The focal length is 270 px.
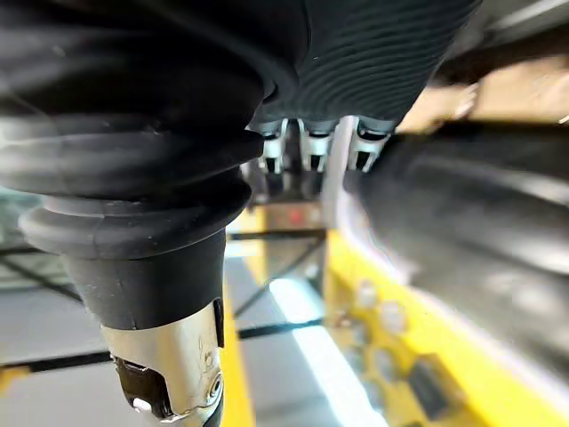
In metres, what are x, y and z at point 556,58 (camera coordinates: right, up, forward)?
(0.149, 0.092, 0.139)

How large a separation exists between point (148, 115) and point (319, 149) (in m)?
0.112

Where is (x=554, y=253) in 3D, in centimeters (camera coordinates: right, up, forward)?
(14.3, -1.3, 13.9)

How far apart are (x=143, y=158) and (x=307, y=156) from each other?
0.379 feet

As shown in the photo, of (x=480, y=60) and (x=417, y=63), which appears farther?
(x=480, y=60)

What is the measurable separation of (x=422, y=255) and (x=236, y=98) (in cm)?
21.8

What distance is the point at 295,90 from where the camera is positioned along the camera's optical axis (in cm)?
6.5

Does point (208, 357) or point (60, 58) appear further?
point (208, 357)

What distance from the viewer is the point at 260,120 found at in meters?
0.086

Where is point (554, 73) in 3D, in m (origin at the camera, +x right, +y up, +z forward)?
(0.151, 0.085, 0.143)

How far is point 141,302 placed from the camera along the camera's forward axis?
0.052 meters

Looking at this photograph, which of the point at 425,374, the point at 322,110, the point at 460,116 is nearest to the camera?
the point at 322,110

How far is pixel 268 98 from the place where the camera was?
6.5cm

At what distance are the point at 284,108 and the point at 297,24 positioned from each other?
0.032 metres

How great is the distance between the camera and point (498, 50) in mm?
159

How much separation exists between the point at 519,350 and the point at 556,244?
7.0 centimetres

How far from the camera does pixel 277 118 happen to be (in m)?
0.089

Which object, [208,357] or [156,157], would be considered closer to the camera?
[156,157]

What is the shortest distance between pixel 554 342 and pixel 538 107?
0.133m

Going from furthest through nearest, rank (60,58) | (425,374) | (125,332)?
(425,374)
(125,332)
(60,58)

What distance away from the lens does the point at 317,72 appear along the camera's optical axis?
0.063 m

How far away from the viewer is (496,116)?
0.177 meters

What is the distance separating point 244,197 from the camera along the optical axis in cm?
7.0
